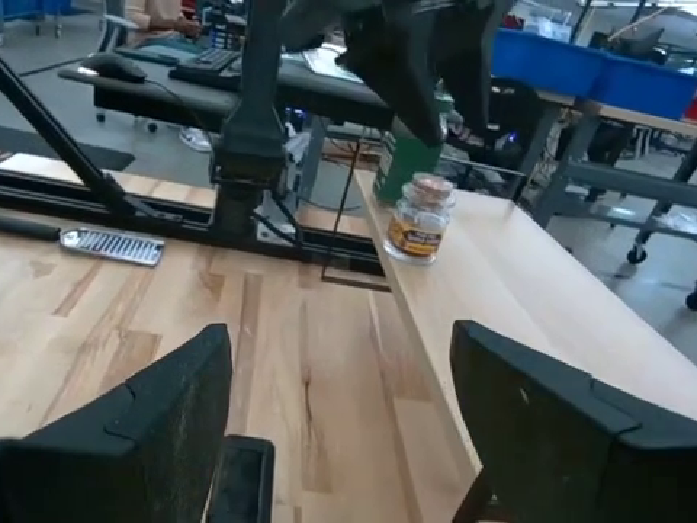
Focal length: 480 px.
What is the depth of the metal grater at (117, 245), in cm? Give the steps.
Physical size ≈ 11.6 cm
Edges: (62, 234), (160, 254)
Size in the image = √((160 - 62)² + (254 - 234)²) = 100 px
Depth = focal length × physical size / size in the image = 480 × 11.6 / 100 = 55.7 cm
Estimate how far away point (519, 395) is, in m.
0.079
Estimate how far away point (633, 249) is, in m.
3.395
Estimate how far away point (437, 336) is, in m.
0.277
